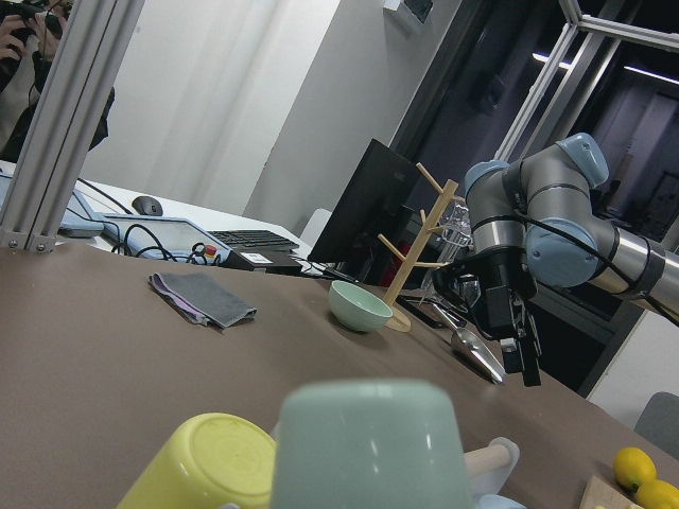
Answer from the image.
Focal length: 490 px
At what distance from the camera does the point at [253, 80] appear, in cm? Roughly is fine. ~262 centimetres
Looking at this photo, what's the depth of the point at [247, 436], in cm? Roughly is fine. ~23 centimetres
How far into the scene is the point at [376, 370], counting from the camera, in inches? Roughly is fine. ~32 inches
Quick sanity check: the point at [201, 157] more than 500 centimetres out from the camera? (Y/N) N
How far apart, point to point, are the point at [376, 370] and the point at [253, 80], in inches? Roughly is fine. ~86 inches
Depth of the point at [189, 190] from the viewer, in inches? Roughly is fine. ~108 inches
